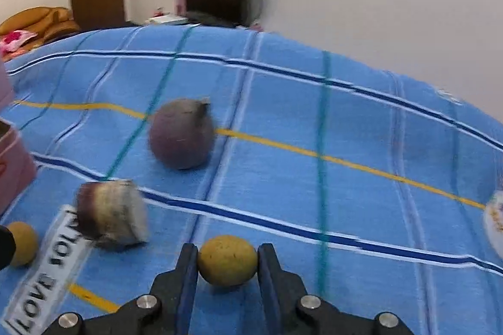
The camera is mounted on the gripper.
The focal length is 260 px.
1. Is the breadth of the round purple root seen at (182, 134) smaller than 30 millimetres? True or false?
False
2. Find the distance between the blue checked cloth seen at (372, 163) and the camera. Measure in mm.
Roughly 201 millimetres
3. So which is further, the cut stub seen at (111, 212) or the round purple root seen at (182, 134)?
The round purple root
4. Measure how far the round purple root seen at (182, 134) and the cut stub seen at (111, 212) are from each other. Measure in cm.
Roughly 6.9 centimetres
